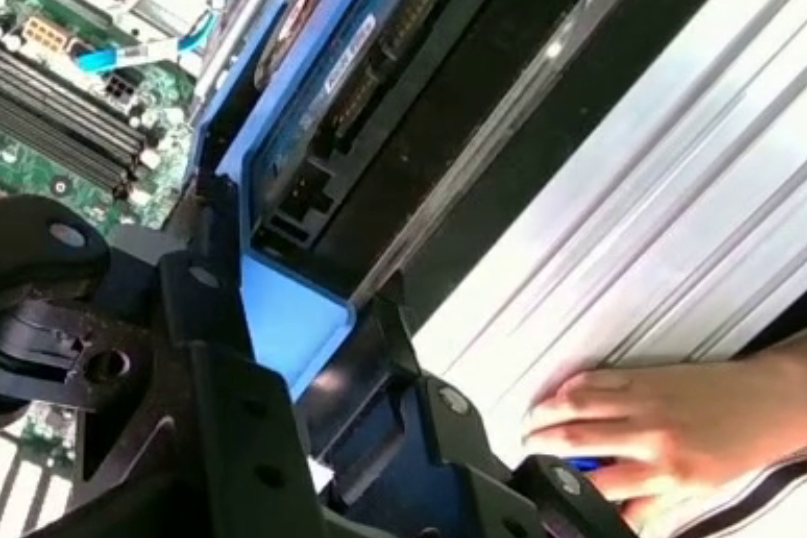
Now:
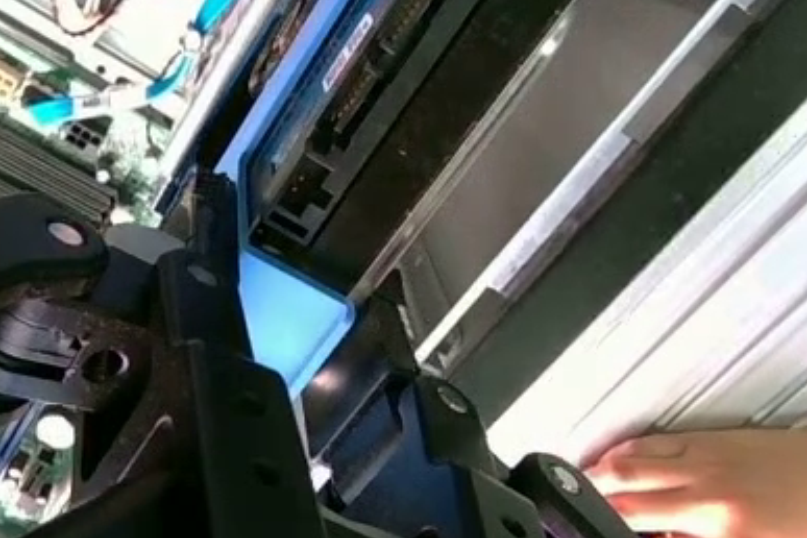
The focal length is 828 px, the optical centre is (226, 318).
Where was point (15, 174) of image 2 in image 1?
[59, 118]
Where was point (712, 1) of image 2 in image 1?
out of view
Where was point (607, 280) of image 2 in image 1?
[534, 176]
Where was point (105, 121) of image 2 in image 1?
[138, 75]
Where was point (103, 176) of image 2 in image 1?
[134, 122]
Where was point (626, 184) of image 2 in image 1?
[546, 99]
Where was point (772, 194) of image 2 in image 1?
[703, 155]
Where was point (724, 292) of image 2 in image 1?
[664, 242]
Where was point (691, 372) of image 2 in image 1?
[637, 313]
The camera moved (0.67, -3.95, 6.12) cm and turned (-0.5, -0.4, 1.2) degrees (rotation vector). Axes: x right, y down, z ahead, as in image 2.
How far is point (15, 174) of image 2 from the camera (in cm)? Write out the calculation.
Same point in image 1: (59, 118)
Lens distortion: small
Without the rotation = (59, 118) rotated by (0.5, 0.4, -1.2) degrees = (60, 114)
Shift in y = 114 − 174 = -60 px
Pixels from centre = 114 − 318 = -204 px
Depth = (focal length × move down − pixels from centre × move ahead) ÷ shift = (828 × (-3.95) − (-204) × 6.12) ÷ (-60) = (-3270.6 − (-1248.48)) ÷ (-60) = -2022.12 ÷ (-60) = 33.7 cm
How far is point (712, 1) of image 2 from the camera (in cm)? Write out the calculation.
Same point in image 1: out of view, so can't triangulate
Depth ≈ 16.9 cm
